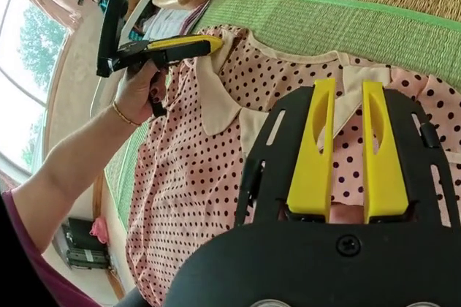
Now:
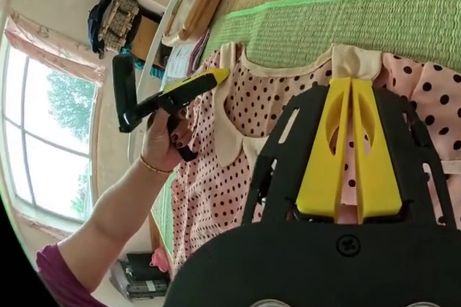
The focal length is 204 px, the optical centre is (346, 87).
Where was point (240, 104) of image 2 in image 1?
[240, 78]
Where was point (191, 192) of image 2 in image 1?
[163, 158]
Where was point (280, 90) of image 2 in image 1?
[289, 72]
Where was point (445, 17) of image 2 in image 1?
[438, 42]
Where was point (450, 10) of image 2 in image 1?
[442, 37]
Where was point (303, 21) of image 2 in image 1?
[317, 17]
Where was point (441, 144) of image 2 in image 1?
hidden
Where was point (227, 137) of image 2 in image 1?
[219, 105]
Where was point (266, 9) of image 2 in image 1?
out of view
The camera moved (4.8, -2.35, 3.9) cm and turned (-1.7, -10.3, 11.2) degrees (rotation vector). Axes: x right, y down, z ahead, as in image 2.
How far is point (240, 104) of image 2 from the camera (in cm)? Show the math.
Same point in image 1: (240, 78)
Lens distortion: too large to triangulate
Estimated depth ≈ 29.4 cm
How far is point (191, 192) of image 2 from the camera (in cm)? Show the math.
Same point in image 1: (163, 158)
Lens distortion: too large to triangulate
Estimated depth ≈ 32.0 cm
